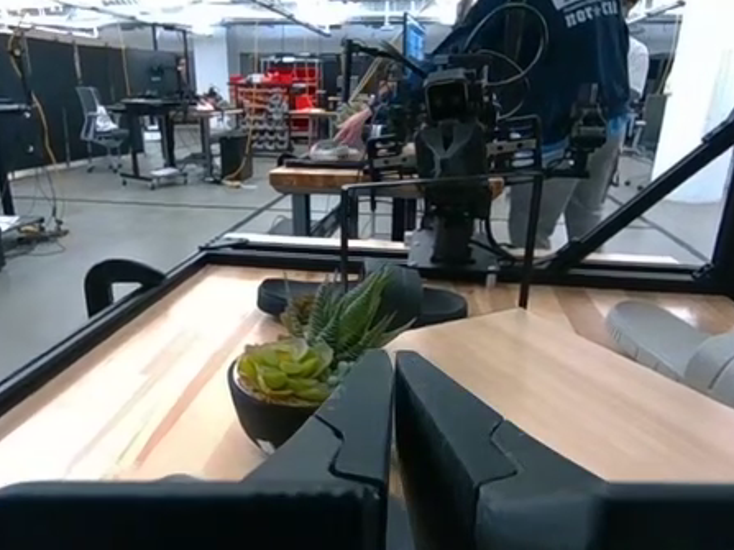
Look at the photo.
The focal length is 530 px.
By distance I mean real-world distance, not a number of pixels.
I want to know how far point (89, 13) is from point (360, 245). approx. 204.8 inches
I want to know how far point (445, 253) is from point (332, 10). approx. 182.2 inches
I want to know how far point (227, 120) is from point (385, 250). approx. 182.1 inches
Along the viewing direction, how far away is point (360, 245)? approx. 34.0 inches
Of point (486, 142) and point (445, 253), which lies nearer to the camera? point (486, 142)
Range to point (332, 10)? approx. 186.9 inches
